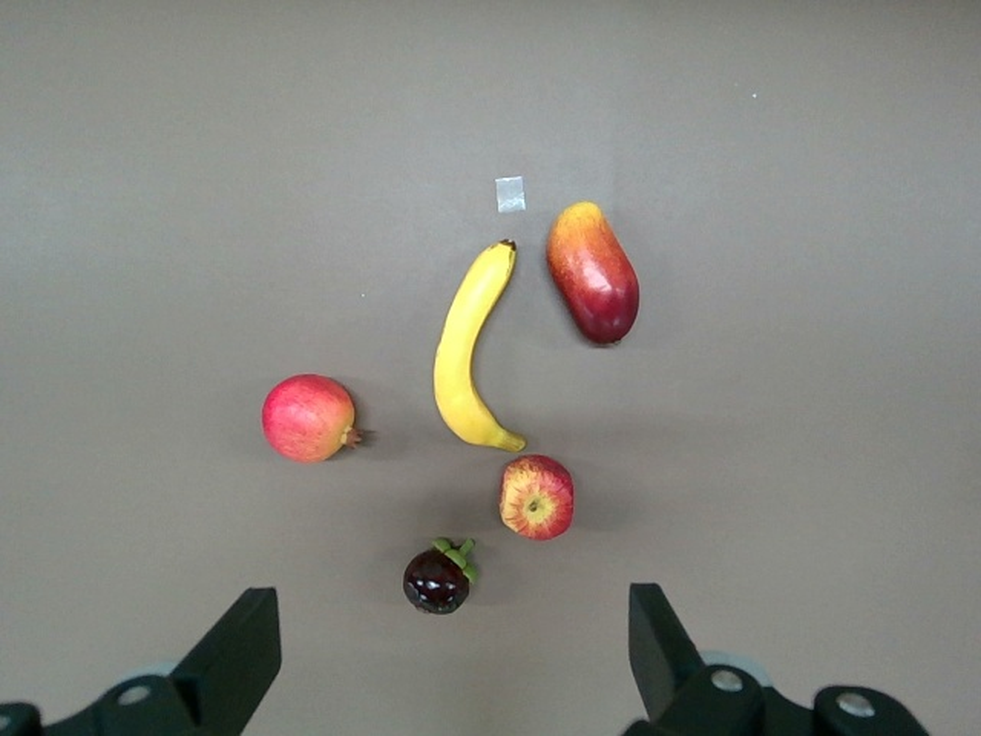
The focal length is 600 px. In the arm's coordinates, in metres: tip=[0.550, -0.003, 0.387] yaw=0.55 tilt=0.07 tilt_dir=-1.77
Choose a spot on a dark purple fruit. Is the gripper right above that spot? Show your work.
Dark purple fruit: pixel (437, 578)
Going straight down, the gripper lands at: (503, 383)
Error right in the picture ≈ -0.059 m
Error up in the picture ≈ -0.168 m
Picture right, in the arm's axes = (cos(yaw), sin(yaw)) = (cos(0.55), sin(0.55)) = (0.853, 0.523)
Picture up, in the arm's axes = (-sin(yaw), cos(yaw)) = (-0.523, 0.853)
Move = error right * picture right + error up * picture up = -0.059 * (0.853, 0.523) + (-0.168) * (-0.523, 0.853) = (0.038, -0.174) m
New position = tip + move = (0.550, -0.003) + (0.038, -0.174) = (0.588, -0.177) m
Distance to move = sqrt(0.038^2 + (-0.174)^2) = 0.178 m
Lined up (within 0.02 m)? 0.178 >= 0.02, so no
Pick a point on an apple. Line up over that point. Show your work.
Apple: pixel (537, 483)
Going straight down, the gripper lands at: (503, 383)
Error right in the picture ≈ 0.029 m
Error up in the picture ≈ -0.077 m
Picture right, in the arm's axes = (cos(yaw), sin(yaw)) = (cos(0.55), sin(0.55)) = (0.853, 0.523)
Picture up, in the arm's axes = (-sin(yaw), cos(yaw)) = (-0.523, 0.853)
Move = error right * picture right + error up * picture up = 0.029 * (0.853, 0.523) + (-0.077) * (-0.523, 0.853) = (0.065, -0.051) m
New position = tip + move = (0.550, -0.003) + (0.065, -0.051) = (0.615, -0.054) m
Distance to move = sqrt(0.065^2 + (-0.051)^2) = 0.083 m
Lined up to begin with (within 0.02 m)? 0.083 >= 0.02, so no
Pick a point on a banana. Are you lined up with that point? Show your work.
Banana: pixel (465, 413)
Going straight down, the gripper lands at: (503, 383)
Error right in the picture ≈ -0.033 m
Error up in the picture ≈ -0.022 m
Picture right, in the arm's axes = (cos(yaw), sin(yaw)) = (cos(0.55), sin(0.55)) = (0.853, 0.523)
Picture up, in the arm's axes = (-sin(yaw), cos(yaw)) = (-0.523, 0.853)
Move = error right * picture right + error up * picture up = -0.033 * (0.853, 0.523) + (-0.022) * (-0.523, 0.853) = (-0.017, -0.036) m
New position = tip + move = (0.550, -0.003) + (-0.017, -0.036) = (0.533, -0.039) m
Distance to move = sqrt((-0.017)^2 + (-0.036)^2) = 0.040 m
Lined up (within 0.02 m)? 0.040 >= 0.02, so no
